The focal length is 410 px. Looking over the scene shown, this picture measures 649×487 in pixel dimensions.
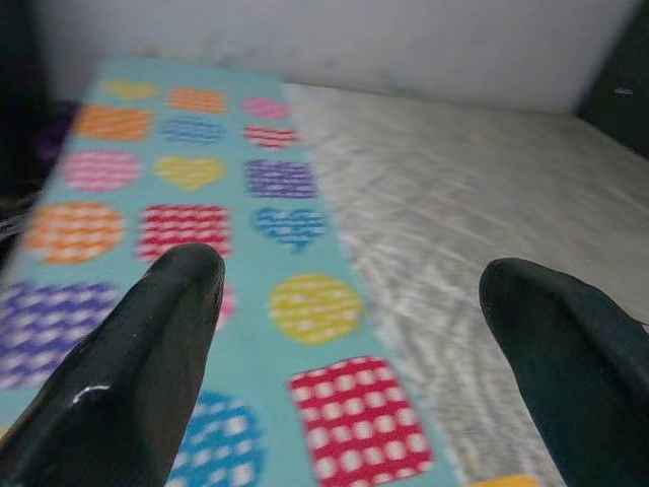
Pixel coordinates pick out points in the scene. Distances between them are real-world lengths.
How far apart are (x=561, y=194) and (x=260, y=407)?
0.95 m

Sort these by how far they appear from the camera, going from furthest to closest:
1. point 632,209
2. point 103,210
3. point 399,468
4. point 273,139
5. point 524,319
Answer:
point 632,209 > point 273,139 > point 103,210 > point 399,468 > point 524,319

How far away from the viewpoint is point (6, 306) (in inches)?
19.06

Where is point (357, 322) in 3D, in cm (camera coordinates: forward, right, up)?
(58.1, 3.4, -10.8)

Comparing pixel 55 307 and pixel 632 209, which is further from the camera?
pixel 632 209

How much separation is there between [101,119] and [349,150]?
534 mm

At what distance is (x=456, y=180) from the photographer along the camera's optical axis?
3.272 ft

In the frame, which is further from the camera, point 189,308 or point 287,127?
point 287,127

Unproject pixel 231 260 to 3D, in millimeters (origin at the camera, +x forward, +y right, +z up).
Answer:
(624, -152, -23)

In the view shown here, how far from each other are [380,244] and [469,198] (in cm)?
31.7

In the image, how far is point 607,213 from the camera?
3.420 feet

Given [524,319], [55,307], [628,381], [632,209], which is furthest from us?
[632,209]

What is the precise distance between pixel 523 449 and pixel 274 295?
1.191 feet

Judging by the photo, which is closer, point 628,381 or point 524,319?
point 628,381

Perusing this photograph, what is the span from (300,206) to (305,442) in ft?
1.44

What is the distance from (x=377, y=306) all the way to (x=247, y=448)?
0.901 feet

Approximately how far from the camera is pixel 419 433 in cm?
47.1

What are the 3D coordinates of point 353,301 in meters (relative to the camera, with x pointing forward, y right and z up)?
(0.610, 0.030, -0.084)

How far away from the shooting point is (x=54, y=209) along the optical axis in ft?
2.04

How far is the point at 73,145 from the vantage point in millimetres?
750

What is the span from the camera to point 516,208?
94.7cm

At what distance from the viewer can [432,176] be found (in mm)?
985

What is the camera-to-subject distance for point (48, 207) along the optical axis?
621mm
